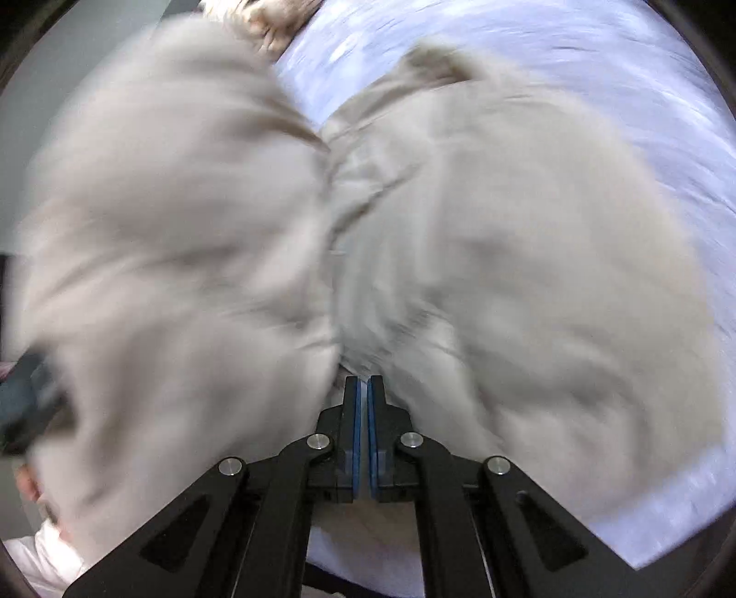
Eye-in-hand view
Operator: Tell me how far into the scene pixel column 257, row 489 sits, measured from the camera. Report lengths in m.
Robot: 0.062 m
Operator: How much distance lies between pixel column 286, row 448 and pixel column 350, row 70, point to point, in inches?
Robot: 13.8 in
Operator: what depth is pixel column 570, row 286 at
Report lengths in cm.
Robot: 8.9 cm
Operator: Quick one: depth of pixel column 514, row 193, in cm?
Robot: 10.4 cm
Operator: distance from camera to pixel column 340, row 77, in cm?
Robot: 24.2 cm
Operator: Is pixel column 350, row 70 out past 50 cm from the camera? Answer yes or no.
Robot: no
